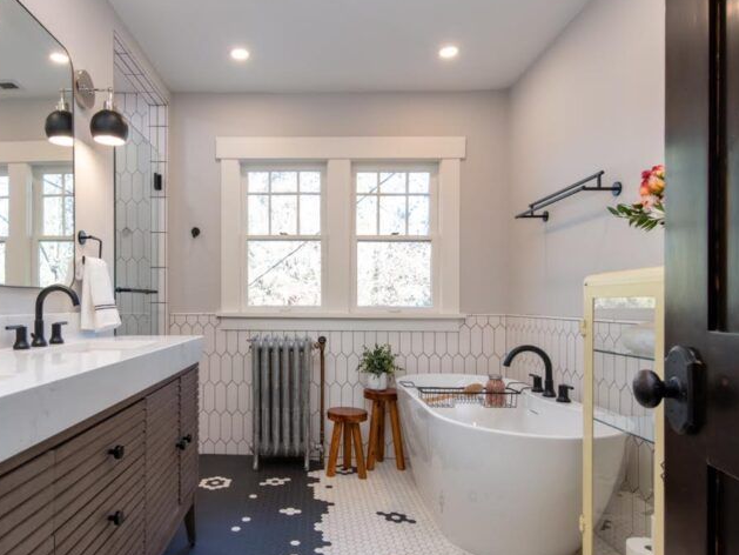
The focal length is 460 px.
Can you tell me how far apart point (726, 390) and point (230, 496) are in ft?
7.71

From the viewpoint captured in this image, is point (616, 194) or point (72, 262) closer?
point (72, 262)

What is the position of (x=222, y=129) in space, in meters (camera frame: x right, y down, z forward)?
(-1.06, -1.03, 3.19)

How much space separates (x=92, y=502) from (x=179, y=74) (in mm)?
2795

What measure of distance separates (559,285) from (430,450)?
122 cm

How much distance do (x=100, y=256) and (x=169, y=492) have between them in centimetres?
119

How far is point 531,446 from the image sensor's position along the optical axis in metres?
1.87

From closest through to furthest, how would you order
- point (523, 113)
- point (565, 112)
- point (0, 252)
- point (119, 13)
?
point (0, 252) < point (119, 13) < point (565, 112) < point (523, 113)

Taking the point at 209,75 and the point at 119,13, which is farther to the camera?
the point at 209,75

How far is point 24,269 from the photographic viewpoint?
4.83 ft

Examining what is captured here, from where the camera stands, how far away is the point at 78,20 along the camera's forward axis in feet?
6.28

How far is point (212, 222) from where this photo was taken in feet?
10.3

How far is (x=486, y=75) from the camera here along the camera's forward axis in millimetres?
3322

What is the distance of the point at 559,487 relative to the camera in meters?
1.87

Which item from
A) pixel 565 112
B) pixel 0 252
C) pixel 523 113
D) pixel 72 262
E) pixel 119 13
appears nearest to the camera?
pixel 0 252

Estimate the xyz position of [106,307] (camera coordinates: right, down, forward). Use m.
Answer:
(-1.18, 0.13, 1.87)

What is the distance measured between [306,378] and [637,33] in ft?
7.73

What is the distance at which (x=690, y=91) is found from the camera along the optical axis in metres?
0.75

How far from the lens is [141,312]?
8.62ft

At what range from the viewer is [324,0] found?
238cm

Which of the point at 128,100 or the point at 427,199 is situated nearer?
the point at 128,100

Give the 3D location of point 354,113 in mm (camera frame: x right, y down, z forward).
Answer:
(-151, -1139, 3370)

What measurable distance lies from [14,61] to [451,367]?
2954 millimetres
